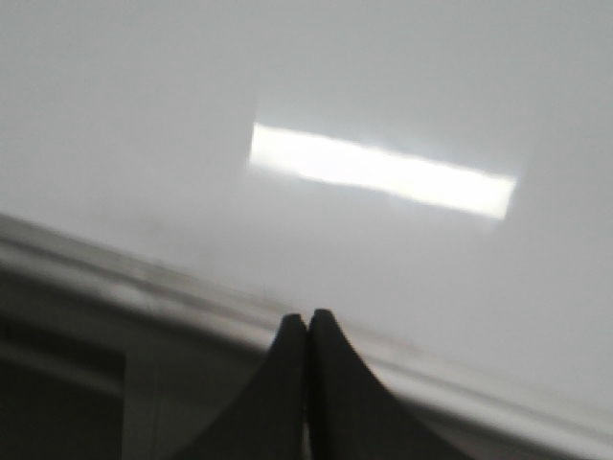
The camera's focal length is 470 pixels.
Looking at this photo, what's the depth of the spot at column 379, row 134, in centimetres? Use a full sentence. The range from the camera to the spot at column 379, row 134 is 22.3 cm.
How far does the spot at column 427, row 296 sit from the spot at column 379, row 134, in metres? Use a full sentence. A straight line from the spot at column 379, row 134 to the spot at column 427, row 296 would be 0.078 m long.
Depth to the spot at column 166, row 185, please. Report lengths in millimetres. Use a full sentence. In camera coordinates, the spot at column 166, row 185 has a depth of 206 mm.
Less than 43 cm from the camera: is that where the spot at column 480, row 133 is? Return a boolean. True
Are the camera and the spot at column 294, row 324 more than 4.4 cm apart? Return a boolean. True
